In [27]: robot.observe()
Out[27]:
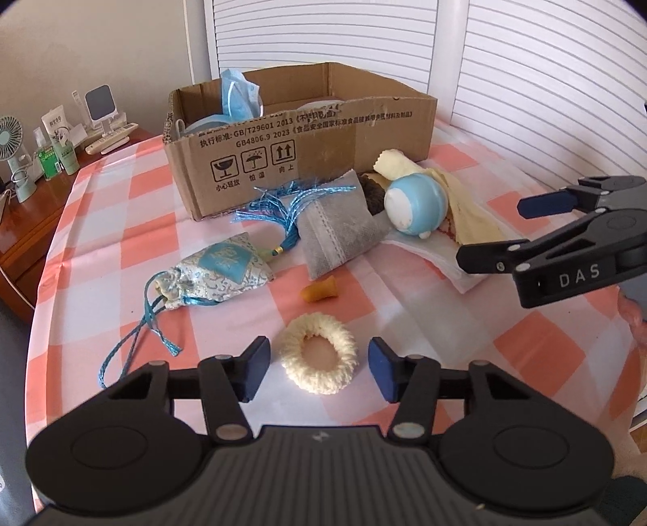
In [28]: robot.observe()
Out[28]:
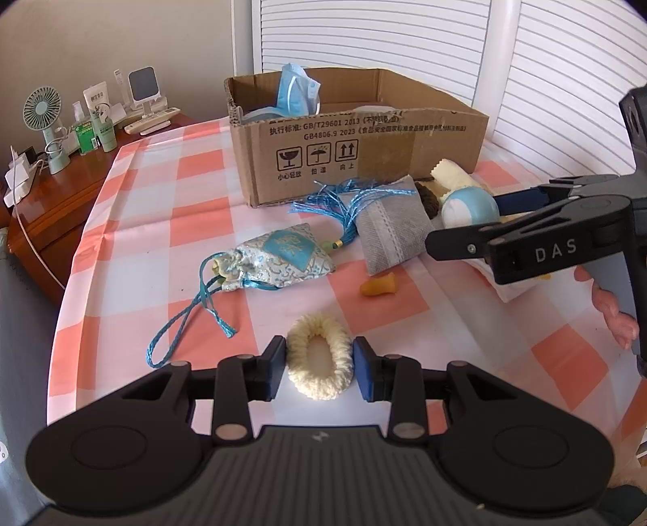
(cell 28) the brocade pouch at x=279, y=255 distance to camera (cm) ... 18.4
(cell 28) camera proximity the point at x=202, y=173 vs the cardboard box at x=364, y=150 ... cardboard box at x=364, y=150
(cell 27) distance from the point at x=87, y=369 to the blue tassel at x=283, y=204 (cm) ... 19.2
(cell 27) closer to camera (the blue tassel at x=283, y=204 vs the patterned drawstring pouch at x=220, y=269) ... patterned drawstring pouch
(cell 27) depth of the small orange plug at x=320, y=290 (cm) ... 18.3
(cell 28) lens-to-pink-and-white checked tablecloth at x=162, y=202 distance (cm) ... 25.7
